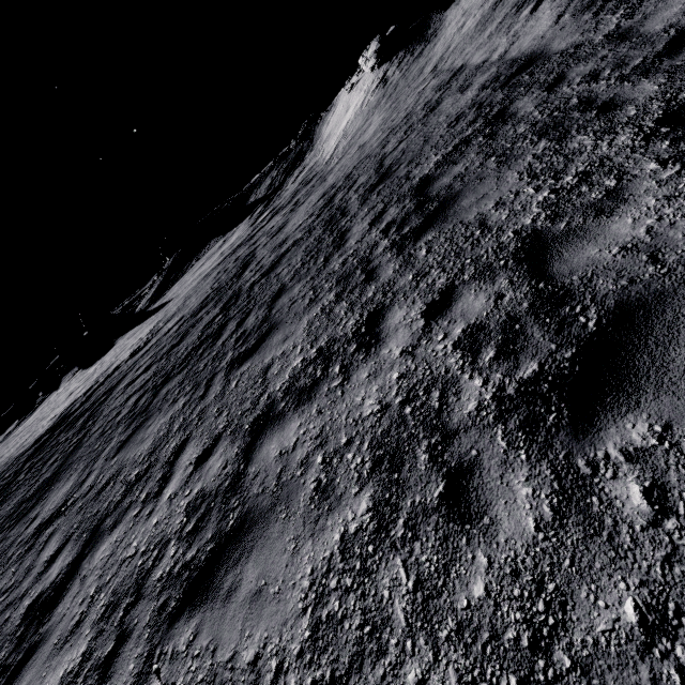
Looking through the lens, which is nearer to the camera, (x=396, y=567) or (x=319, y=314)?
(x=396, y=567)

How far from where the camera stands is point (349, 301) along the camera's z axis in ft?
19.1

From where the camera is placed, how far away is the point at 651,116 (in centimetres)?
415

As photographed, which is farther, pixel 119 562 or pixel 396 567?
pixel 119 562

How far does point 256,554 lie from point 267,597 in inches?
18.1

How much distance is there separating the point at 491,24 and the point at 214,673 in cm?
1797

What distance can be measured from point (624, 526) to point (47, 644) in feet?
23.0

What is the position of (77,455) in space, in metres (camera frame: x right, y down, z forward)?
(-7.66, 3.27, 9.91)

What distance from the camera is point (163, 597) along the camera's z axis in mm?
3756

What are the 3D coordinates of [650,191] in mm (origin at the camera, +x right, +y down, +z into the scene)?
(3022, -1487, 3363)

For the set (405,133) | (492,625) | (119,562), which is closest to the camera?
(492,625)

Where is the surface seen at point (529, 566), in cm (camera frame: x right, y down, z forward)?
(109, 131, 200)

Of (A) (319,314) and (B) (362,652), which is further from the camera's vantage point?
(A) (319,314)

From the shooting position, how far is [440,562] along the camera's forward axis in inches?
90.7

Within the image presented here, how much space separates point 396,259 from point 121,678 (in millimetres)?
6103

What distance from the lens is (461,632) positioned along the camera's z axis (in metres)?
1.99

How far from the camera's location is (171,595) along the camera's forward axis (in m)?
3.70

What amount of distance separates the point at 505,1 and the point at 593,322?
1610 centimetres

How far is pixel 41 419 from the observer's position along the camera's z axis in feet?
67.1

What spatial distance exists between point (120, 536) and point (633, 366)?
689cm

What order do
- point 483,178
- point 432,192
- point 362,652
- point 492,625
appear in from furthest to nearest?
point 432,192, point 483,178, point 362,652, point 492,625

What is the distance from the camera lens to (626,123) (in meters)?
4.36

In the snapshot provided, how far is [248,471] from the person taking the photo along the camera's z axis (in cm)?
434
